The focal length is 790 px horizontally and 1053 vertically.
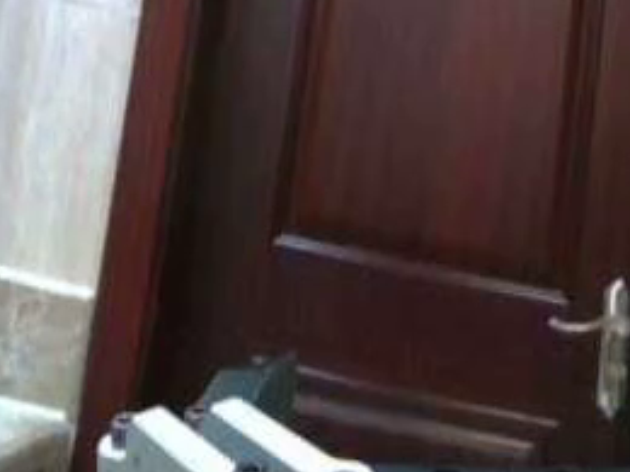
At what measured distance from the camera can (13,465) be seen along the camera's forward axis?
0.948 metres

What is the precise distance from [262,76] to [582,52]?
0.475 meters

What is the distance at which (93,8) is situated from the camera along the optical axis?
44.52 inches

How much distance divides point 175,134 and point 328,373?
32.8cm

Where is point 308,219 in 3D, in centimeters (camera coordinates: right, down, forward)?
(-0.3, -1.9, 116.1)

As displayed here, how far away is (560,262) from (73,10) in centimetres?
73.3

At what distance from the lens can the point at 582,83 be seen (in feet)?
3.637

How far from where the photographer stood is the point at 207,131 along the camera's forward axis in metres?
1.171

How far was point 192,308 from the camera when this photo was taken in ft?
3.861

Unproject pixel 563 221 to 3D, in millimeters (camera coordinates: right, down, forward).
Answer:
(363, -13, 1108)

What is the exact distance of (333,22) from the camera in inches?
45.86

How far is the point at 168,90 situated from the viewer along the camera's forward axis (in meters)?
1.085

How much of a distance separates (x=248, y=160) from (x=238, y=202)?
4.7cm

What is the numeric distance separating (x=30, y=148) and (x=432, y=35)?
567mm

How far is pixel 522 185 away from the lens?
1.118 m

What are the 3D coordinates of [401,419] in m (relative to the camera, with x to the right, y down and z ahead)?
(0.127, 0.194, 1.133)

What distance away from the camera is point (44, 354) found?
1.104 meters

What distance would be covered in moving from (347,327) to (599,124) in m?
0.429
